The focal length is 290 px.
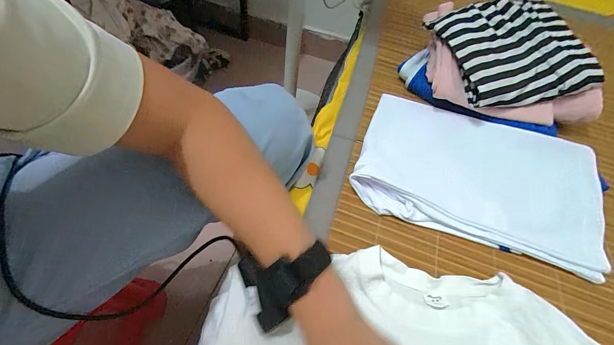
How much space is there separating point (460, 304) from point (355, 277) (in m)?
0.114

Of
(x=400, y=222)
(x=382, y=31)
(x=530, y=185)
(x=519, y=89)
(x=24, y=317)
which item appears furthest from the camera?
(x=382, y=31)

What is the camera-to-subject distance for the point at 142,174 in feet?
0.995

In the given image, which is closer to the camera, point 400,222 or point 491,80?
point 400,222

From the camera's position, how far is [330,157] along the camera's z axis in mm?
422

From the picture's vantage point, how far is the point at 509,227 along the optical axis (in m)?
0.376

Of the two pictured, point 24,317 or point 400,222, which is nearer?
point 24,317

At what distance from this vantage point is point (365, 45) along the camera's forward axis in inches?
23.50

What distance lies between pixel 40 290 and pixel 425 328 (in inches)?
14.72

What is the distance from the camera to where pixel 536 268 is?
359mm

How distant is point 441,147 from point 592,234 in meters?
0.198

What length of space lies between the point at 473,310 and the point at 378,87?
0.365 meters

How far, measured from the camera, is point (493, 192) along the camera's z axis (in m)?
0.401

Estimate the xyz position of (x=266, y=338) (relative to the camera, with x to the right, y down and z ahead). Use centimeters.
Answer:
(-3.9, 16.0, 27.7)

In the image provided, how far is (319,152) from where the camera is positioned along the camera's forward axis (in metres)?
0.423

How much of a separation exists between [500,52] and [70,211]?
23.64 inches

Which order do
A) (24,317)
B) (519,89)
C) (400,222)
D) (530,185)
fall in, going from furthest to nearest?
(519,89) > (530,185) > (400,222) > (24,317)

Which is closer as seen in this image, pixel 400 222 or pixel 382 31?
pixel 400 222

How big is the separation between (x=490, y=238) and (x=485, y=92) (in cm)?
20.8

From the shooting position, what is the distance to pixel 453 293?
322mm

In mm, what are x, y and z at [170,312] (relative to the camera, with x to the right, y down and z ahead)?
(-296, 302, 610)

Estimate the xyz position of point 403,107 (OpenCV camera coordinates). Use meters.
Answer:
(0.153, -0.103, 0.483)

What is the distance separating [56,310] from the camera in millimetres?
264
